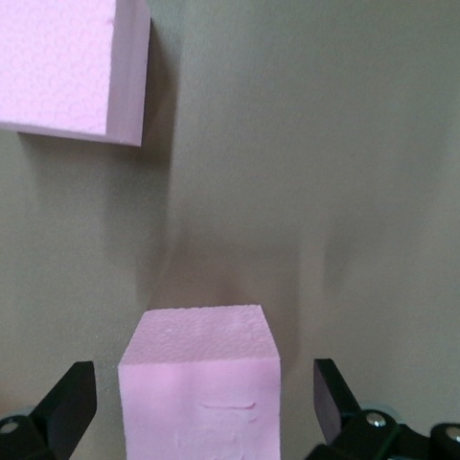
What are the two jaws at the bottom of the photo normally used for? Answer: They are used to grasp and hold objects.
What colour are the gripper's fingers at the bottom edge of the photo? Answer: Black
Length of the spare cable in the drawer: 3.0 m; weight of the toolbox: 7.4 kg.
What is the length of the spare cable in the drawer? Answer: 3.0 m
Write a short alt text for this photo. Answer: Two pink foam blocks on a plain greyish surface, with a black gripper reaching in from the bottom edge.
